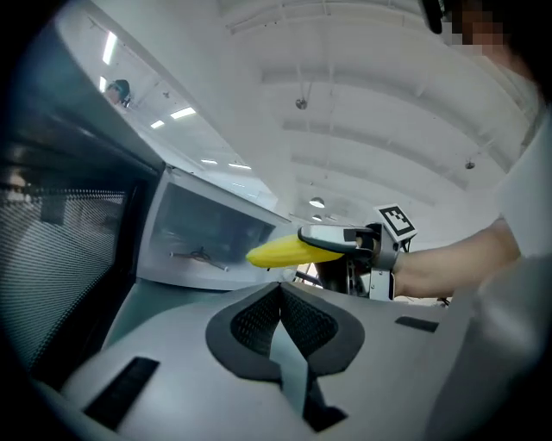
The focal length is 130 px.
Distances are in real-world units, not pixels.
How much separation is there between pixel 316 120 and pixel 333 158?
4.430 feet

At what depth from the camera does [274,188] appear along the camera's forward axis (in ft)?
15.001

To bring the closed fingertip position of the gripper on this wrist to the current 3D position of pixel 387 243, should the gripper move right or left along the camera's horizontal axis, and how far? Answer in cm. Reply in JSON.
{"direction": "right", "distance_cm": 13.5}

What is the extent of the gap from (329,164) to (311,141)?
1011 mm

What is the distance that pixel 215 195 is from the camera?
9.94 inches

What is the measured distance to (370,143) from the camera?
261.4 centimetres

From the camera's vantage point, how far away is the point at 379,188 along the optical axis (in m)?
3.810

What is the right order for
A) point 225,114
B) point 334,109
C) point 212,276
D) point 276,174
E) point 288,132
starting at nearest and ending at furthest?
1. point 212,276
2. point 225,114
3. point 334,109
4. point 288,132
5. point 276,174

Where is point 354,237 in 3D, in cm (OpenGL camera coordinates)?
(10.1, -2.2, -15.5)

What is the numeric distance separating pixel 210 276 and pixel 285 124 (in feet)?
13.066

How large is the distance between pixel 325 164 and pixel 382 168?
5.873 ft

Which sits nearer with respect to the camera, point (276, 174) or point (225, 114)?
point (225, 114)

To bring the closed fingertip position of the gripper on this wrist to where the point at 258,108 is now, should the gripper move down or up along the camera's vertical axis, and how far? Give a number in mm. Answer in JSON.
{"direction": "up", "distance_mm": 2462}

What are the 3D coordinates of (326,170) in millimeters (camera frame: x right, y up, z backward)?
(1753, 1759, -4275)

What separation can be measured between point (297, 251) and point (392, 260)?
0.421 ft

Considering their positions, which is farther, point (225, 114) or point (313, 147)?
point (313, 147)

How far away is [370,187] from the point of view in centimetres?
400.1

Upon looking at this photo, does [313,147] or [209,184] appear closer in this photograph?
[209,184]

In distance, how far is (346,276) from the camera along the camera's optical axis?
0.169m

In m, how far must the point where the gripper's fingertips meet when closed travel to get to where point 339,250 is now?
0.086

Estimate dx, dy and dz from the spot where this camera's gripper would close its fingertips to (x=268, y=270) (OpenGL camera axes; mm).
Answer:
(-32, -98, -266)

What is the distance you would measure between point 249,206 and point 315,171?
4.821 meters

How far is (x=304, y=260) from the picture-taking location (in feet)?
0.560

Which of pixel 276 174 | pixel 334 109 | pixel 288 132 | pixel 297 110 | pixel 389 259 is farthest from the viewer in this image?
pixel 276 174

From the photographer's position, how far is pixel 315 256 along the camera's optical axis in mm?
169

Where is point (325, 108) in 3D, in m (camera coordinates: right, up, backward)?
(1.093, 2.531, -2.279)

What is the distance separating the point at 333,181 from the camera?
15.081ft
